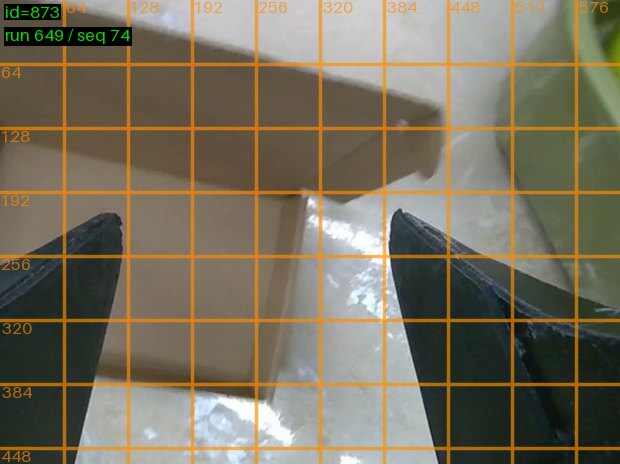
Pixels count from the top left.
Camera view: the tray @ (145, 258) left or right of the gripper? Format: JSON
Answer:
{"answer": "left"}
